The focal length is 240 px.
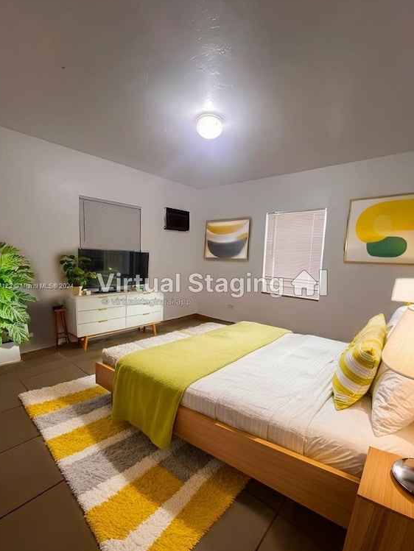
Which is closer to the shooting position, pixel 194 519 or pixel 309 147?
pixel 194 519

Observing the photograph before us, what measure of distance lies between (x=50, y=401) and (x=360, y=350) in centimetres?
245

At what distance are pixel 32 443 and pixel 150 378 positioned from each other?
0.94m

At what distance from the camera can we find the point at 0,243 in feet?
8.93

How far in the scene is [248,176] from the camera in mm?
4036

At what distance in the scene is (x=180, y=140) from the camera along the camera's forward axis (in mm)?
2894

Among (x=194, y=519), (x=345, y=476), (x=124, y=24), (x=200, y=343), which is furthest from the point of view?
(x=200, y=343)

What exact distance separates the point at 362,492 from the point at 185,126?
9.88 feet

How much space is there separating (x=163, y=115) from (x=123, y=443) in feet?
9.26

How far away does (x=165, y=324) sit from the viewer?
14.9 feet

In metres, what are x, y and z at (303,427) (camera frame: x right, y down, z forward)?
(0.47, 0.74, 1.11)

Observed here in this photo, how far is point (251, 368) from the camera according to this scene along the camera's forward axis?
67.4 inches

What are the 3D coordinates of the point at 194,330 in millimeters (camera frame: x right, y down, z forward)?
(-137, 669, 2837)

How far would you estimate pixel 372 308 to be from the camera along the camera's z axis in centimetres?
315

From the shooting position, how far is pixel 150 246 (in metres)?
4.29

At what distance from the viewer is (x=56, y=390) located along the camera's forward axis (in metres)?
2.27

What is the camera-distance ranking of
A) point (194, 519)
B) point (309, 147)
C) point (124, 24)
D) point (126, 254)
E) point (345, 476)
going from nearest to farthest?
point (345, 476), point (194, 519), point (124, 24), point (309, 147), point (126, 254)

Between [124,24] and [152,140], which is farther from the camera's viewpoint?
[152,140]

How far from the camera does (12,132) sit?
9.47 feet

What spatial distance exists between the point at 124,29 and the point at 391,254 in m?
3.41

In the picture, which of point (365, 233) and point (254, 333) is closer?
point (254, 333)

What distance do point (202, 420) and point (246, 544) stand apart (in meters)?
0.55

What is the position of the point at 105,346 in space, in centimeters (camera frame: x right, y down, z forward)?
(-142, 103, 341)
